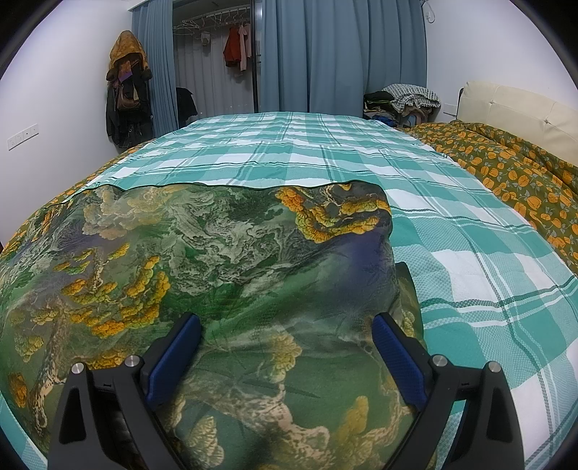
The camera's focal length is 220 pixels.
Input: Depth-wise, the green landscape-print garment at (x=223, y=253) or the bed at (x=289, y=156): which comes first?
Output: The green landscape-print garment.
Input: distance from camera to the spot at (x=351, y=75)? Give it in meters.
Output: About 1.469 m.
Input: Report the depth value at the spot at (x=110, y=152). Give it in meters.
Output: About 1.637 m.
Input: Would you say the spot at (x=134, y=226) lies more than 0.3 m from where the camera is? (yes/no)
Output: No.
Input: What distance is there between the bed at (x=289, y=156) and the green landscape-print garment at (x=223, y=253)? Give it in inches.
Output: About 16.0 in.
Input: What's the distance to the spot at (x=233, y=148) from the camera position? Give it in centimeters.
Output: About 54.5 cm.
